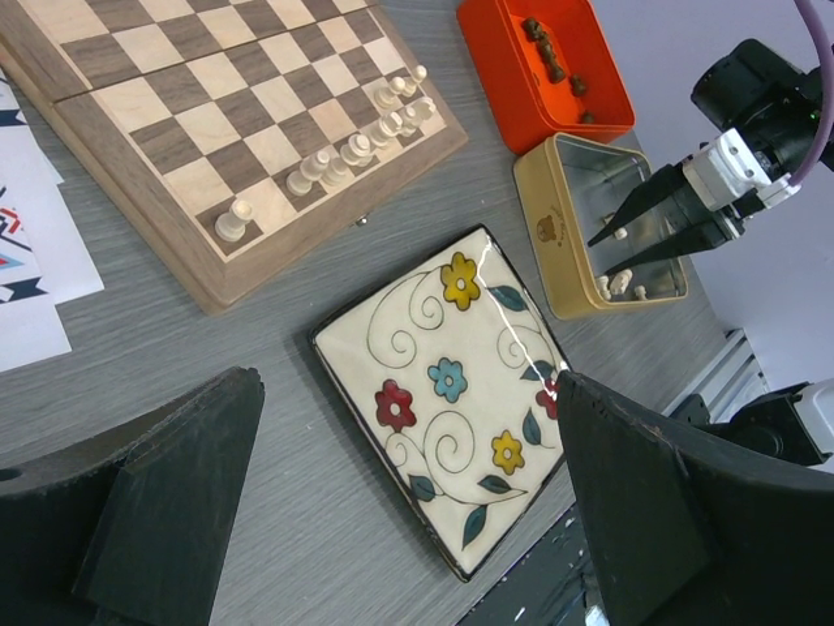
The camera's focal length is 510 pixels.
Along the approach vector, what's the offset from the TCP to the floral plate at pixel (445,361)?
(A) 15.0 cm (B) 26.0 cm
(A) 15.0 cm
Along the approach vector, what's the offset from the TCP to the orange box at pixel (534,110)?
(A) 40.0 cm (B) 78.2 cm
(A) 40.0 cm
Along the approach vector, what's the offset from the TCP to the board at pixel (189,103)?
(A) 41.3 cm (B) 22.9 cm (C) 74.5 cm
(B) 22.9 cm
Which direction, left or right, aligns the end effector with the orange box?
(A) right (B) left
(A) right
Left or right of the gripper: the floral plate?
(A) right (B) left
(A) right
